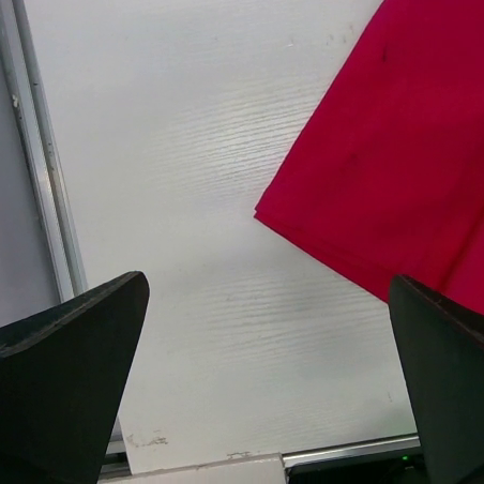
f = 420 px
Can you see if the metal rail at (35,172) is left of the fingertips?
Yes.

Determine the axial distance between the fingertips and the metal rail at (35,172). Use millimeters. A rough figure will do. Leave out the unit.
180

